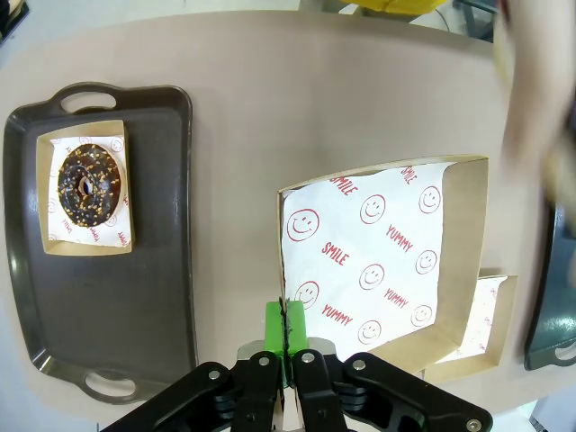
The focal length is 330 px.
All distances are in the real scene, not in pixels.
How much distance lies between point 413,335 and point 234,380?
0.489ft

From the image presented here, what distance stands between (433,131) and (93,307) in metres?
0.484

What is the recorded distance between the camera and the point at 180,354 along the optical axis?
1.235ft

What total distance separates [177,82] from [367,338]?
32.9 centimetres

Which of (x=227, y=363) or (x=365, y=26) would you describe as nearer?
(x=365, y=26)

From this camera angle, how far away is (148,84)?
33.8 cm

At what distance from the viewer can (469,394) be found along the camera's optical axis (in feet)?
1.330

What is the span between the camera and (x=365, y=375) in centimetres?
9.3

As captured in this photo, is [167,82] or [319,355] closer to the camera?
[319,355]

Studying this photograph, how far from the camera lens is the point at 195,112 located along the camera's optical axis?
34.4 cm

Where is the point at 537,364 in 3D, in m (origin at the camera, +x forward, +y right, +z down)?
(0.385, 0.415, 0.238)

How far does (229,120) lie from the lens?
1.139 feet

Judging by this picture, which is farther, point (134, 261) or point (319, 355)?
point (134, 261)

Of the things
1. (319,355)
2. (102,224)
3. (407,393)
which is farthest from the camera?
(102,224)

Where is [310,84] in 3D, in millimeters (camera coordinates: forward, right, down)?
(345, 26, -153)

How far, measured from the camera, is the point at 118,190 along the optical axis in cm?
31.6

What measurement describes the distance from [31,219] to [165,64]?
0.911ft

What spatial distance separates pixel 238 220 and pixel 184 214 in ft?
0.203

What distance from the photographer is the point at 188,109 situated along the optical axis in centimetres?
32.2

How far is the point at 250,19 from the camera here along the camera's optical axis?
1.091 feet

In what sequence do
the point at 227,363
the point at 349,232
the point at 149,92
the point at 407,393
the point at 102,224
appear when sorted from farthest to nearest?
the point at 227,363
the point at 102,224
the point at 149,92
the point at 349,232
the point at 407,393

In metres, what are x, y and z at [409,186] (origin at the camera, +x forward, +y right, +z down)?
(0.170, 0.067, -0.018)

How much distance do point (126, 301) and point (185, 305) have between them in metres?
0.080
